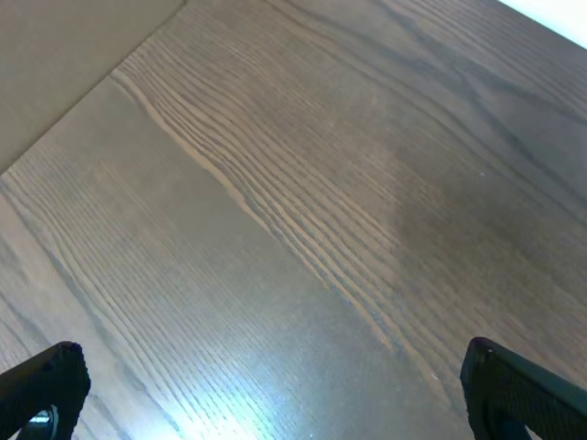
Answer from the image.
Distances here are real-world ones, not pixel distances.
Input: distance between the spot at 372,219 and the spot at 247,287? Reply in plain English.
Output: Estimated: 139mm.
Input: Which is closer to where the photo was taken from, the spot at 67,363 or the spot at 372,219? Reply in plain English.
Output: Going with the spot at 67,363.
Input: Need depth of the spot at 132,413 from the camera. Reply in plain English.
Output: Close to 367mm.
